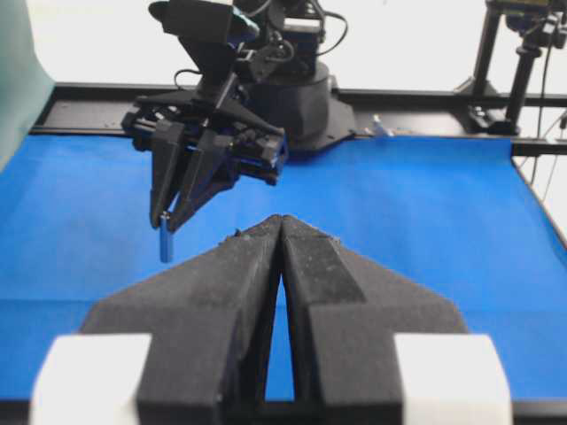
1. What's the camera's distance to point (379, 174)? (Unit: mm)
Approximately 696 mm
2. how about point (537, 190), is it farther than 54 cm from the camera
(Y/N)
Y
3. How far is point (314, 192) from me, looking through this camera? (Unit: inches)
Approximately 26.0 in
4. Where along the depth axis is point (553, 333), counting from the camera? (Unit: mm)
Approximately 492 mm
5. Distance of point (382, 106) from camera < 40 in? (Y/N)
Y
